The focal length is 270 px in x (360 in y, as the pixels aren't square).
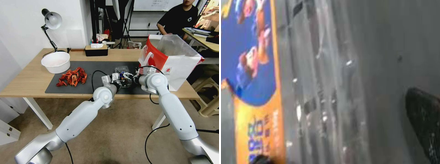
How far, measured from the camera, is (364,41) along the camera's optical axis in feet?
0.513

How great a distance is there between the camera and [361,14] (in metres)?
0.161

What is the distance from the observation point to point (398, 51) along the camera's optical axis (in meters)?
0.149

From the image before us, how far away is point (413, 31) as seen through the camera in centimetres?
14.8

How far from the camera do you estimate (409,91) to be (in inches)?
5.09

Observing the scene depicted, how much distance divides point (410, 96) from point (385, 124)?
0.063 feet

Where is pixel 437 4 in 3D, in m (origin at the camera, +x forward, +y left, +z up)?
(0.147, -0.052, 0.029)

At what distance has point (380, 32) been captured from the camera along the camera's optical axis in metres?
0.154

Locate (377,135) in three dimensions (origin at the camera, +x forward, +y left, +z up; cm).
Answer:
(14.2, -2.3, -2.0)

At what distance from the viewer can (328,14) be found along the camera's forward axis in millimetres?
162

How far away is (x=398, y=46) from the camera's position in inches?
5.88

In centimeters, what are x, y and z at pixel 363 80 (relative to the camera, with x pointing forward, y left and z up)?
(15.1, -1.6, 0.0)

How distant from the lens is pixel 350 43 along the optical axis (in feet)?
0.522
